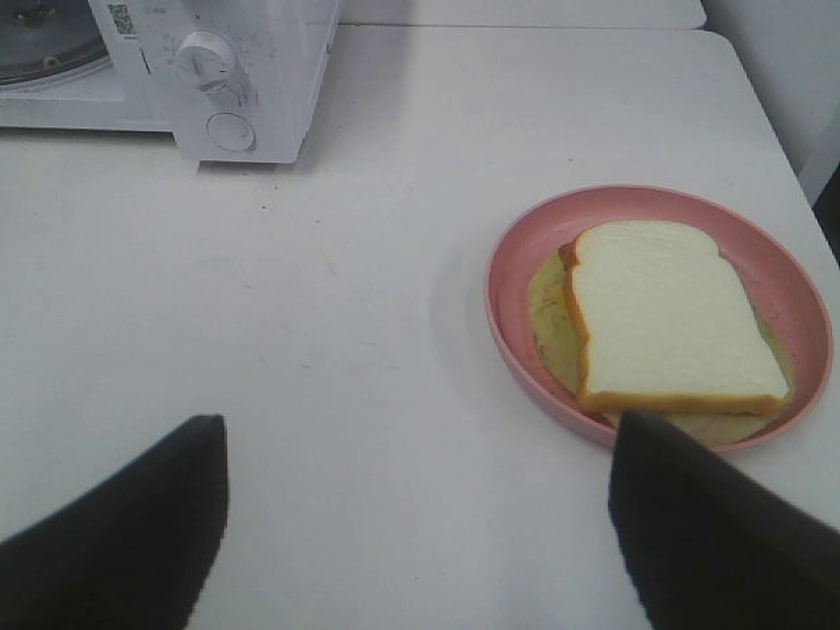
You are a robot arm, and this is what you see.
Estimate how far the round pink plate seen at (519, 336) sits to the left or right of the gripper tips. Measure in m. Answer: Maybe 0.069 m right.
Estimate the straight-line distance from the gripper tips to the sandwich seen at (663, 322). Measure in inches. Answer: Approximately 11.3 in.
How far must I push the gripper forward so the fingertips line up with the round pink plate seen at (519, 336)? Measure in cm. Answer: 27.6 cm in the pointing direction.
